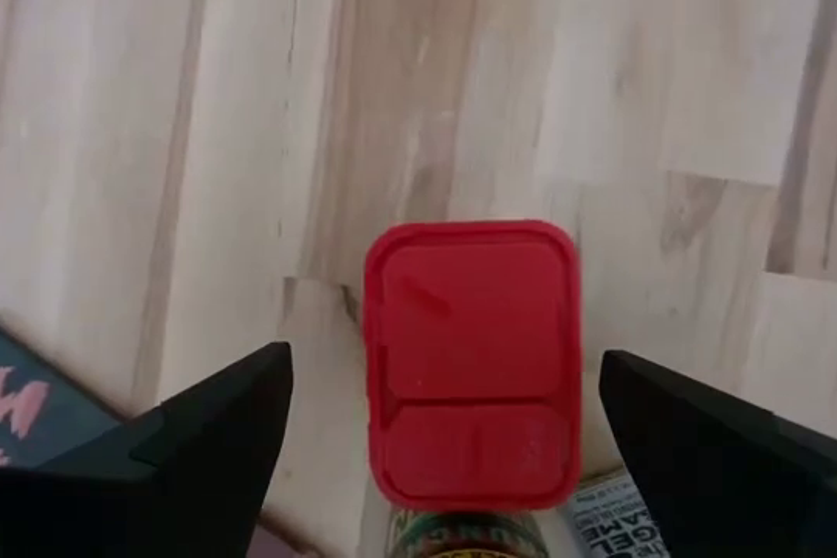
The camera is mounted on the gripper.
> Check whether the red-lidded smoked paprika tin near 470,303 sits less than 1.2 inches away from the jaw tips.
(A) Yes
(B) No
A
